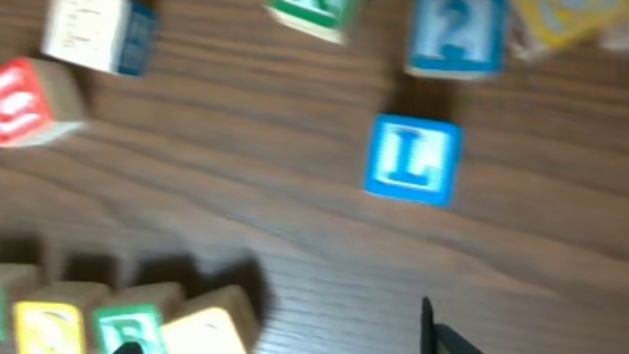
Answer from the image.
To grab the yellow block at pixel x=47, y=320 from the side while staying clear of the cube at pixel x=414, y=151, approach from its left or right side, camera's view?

left

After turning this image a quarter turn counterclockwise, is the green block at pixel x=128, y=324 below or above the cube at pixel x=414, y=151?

below

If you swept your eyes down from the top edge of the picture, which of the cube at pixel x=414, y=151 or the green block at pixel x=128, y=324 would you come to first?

the cube

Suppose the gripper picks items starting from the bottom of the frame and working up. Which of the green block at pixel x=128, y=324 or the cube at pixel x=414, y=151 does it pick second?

the cube

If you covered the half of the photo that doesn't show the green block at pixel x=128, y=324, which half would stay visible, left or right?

left

